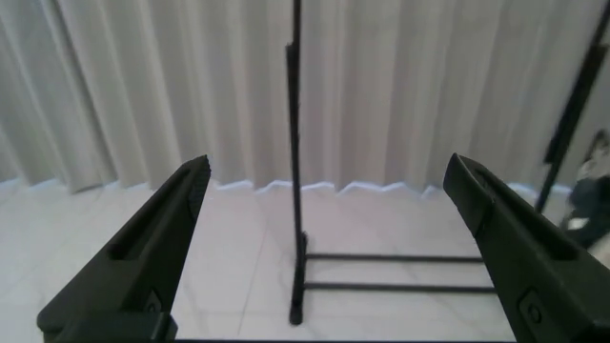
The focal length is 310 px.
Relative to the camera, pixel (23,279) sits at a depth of 1.04 m.
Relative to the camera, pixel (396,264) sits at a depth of 1.11 m.
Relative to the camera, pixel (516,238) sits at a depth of 0.15 m.
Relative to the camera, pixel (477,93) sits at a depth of 1.33 m.
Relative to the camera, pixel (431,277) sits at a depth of 1.05 m.
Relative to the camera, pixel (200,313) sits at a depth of 0.92 m.
